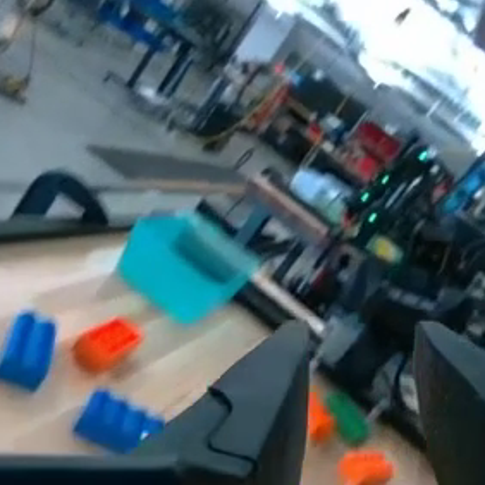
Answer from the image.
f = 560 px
Input: Numbering them 1 and 2 from the right in this photo, which gets number 1, the blue brick at 24,365 or the red-orange block at 107,341?
a: the blue brick b: the red-orange block
Output: b
Input: Suppose the blue brick at 24,365 was accidentally set down in the red-orange block at 107,341's spot. To return it, should it go right or left in this view?
a: right b: left
Output: b
